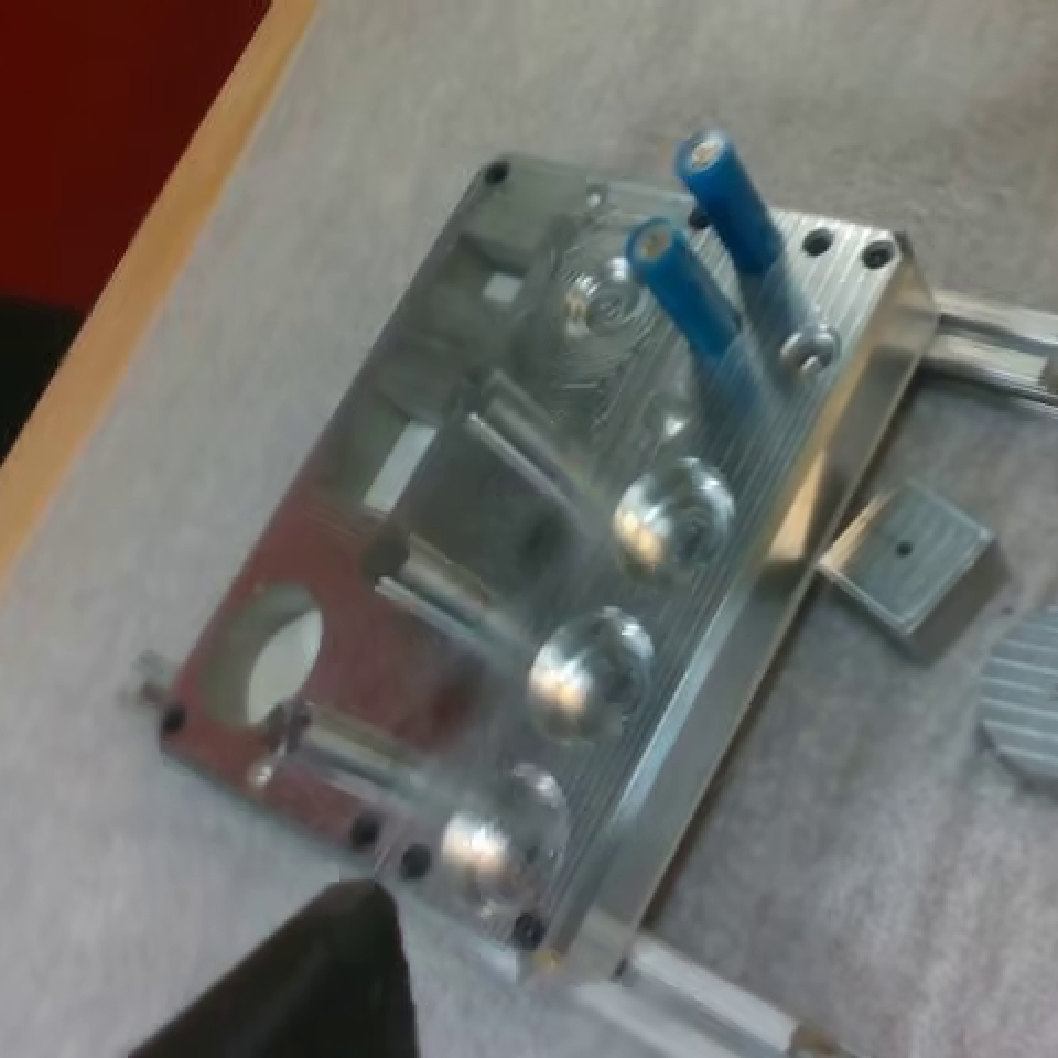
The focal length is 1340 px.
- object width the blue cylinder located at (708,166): 1.7 cm
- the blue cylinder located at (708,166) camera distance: 39.3 cm
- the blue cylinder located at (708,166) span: 4.9 cm
